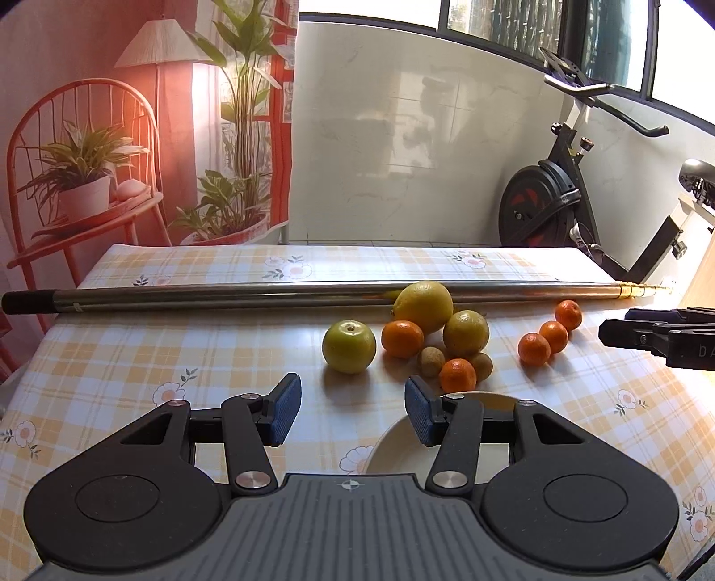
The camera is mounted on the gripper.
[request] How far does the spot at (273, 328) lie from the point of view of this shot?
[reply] roughly 0.336 meters
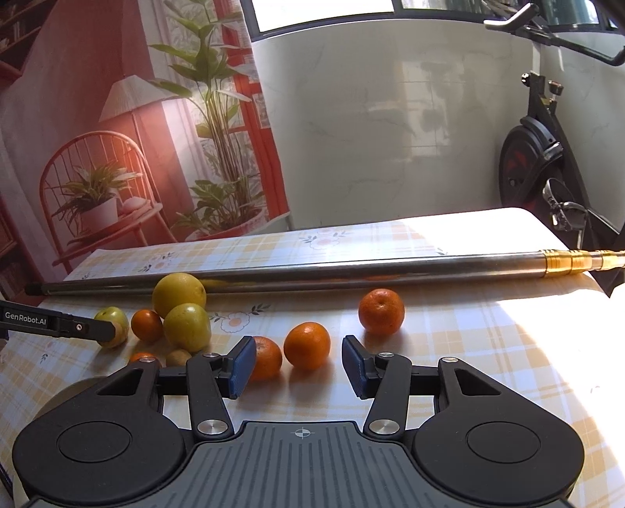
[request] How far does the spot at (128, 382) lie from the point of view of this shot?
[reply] roughly 0.073 meters
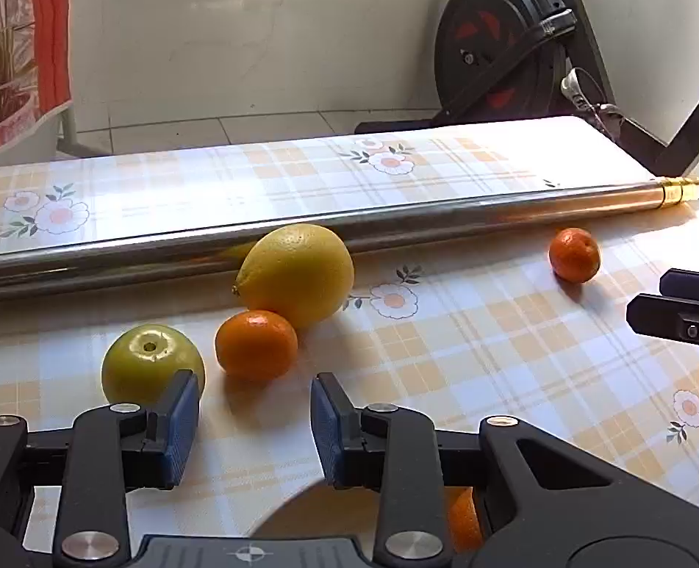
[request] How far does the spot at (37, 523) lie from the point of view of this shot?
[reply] roughly 0.191 meters
